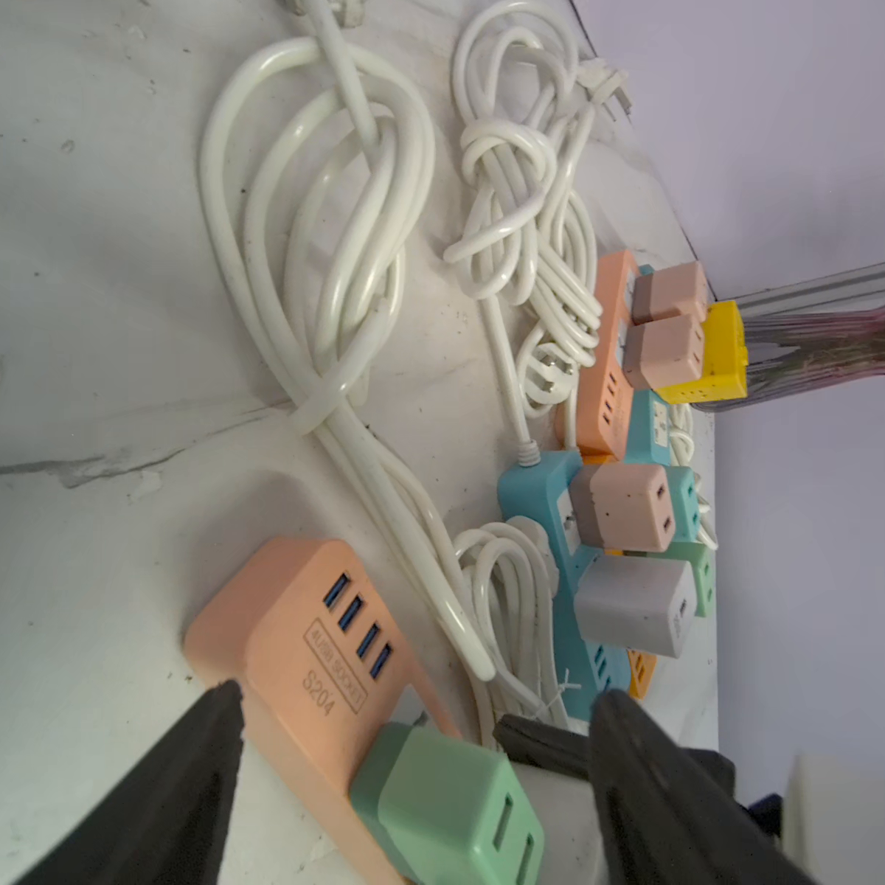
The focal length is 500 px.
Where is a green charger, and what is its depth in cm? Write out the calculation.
Location: (442, 806)
Edge pixels: (353, 779), (542, 850)
Apparent size = √((542 - 353)² + (850 - 779)²) = 202 px
Physical size ≈ 6.3 cm
Distance from the camera = focal length · physical size / apparent size = 500 · 6.3 / 202 = 15.6 cm
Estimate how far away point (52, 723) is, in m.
0.127
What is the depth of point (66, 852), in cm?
5.9
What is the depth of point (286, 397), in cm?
18.4
